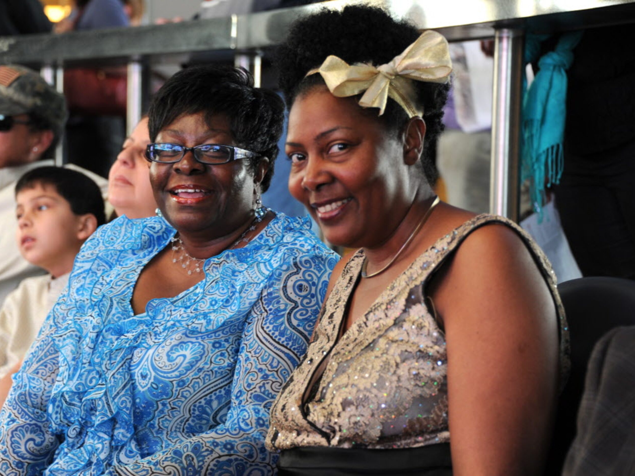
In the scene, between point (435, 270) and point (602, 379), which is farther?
point (435, 270)

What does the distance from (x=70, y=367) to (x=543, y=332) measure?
1.16m

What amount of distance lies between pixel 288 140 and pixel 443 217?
312 millimetres

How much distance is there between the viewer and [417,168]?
156cm

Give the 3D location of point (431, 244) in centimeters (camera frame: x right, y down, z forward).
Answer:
(19, 1, 144)

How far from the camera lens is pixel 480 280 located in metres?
1.26

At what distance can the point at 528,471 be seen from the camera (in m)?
1.20

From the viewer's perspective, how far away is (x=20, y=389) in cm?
208

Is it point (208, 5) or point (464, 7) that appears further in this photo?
point (208, 5)

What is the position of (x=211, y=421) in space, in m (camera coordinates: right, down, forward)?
(-0.22, 0.38, 1.80)

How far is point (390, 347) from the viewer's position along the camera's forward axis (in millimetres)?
1370

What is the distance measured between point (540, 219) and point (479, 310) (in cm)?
139

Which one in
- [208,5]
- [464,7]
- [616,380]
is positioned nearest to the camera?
[616,380]

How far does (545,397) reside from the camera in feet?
3.99

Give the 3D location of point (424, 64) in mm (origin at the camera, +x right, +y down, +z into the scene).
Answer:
(183, -296, 1465)

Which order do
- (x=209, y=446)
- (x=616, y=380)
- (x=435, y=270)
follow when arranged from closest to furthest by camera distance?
(x=616, y=380)
(x=435, y=270)
(x=209, y=446)

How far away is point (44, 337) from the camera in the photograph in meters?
2.13

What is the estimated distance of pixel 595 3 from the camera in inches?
83.3

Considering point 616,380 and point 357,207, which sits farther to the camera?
point 357,207

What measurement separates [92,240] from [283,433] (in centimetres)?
97

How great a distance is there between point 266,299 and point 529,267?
0.68m

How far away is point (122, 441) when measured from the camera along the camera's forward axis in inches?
71.8

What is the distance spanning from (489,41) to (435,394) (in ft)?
6.05
